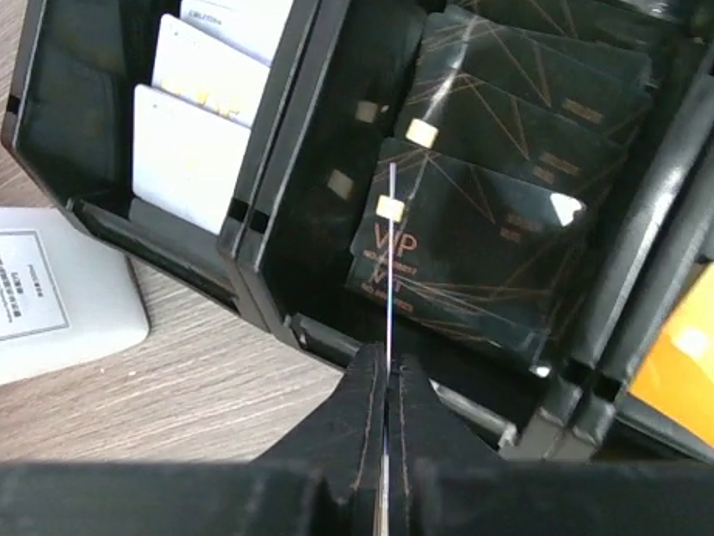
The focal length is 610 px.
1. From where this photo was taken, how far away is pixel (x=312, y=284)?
24.5cm from the camera.
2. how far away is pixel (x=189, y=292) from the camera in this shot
About 31.8cm.
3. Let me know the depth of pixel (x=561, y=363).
It's about 16.9cm away.
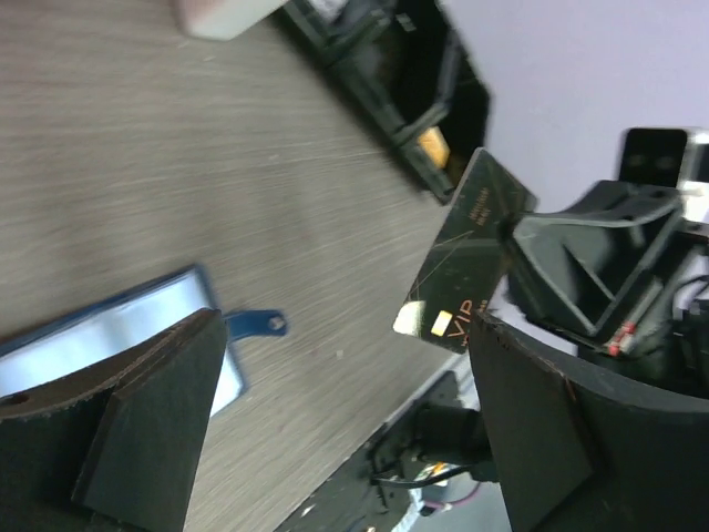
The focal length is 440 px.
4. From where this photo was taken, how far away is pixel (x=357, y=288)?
45.7cm from the camera.
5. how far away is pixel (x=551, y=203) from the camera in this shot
About 64.0cm.
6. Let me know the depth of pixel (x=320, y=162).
It's about 43.0cm away.
